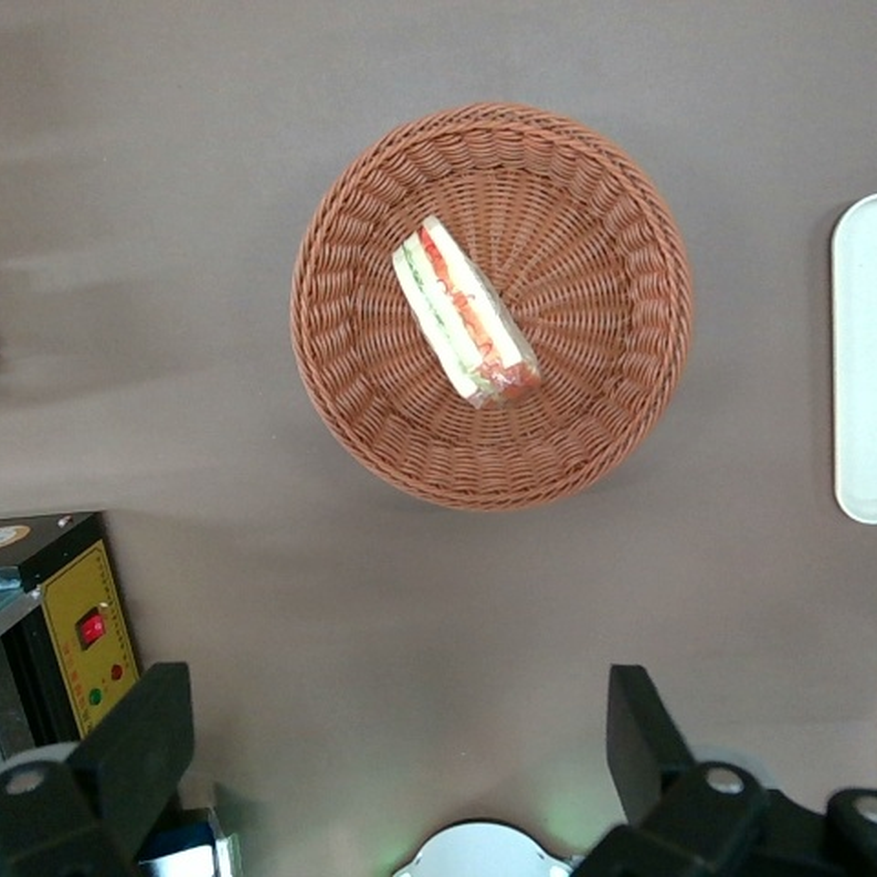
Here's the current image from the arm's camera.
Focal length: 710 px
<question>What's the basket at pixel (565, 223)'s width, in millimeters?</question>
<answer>approx. 287 millimeters</answer>
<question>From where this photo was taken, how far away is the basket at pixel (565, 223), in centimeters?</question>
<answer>approx. 53.2 centimeters</answer>
